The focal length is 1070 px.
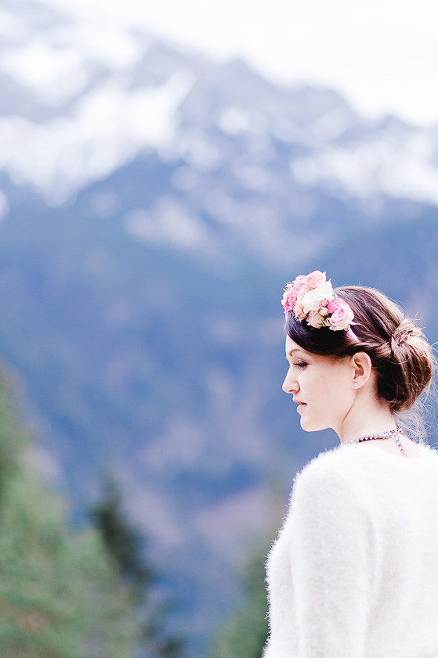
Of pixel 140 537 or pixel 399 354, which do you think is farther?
pixel 140 537

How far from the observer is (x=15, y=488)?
28.3 meters

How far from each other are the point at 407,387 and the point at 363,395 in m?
0.10

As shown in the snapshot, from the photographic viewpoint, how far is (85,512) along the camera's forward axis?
34.1 metres

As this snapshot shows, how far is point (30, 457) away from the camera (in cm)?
3335

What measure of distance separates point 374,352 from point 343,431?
19cm

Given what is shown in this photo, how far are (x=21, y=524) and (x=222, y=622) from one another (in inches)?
343

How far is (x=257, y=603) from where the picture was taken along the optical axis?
77.8ft

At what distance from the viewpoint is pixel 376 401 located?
95.6 inches

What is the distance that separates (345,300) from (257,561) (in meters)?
23.3

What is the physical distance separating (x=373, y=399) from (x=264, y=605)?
2101 cm

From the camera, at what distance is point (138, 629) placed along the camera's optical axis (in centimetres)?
2980

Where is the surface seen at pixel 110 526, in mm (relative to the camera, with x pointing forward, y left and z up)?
(33714, 3438, -6261)

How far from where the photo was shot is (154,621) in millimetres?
34929

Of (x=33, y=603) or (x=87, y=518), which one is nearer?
(x=33, y=603)

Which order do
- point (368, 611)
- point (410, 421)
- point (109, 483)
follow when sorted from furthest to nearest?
point (109, 483)
point (410, 421)
point (368, 611)

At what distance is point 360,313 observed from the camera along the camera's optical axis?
2.42 m

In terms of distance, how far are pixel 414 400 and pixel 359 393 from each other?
0.14 m

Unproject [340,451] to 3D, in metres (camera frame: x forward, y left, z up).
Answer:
(2.25, -0.26, -0.26)

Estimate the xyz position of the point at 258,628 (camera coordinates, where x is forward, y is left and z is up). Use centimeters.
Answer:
(2294, -86, -645)

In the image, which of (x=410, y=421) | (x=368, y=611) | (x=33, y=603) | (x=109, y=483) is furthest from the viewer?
(x=109, y=483)

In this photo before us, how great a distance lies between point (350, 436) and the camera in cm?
240

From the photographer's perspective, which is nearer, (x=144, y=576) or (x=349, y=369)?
(x=349, y=369)
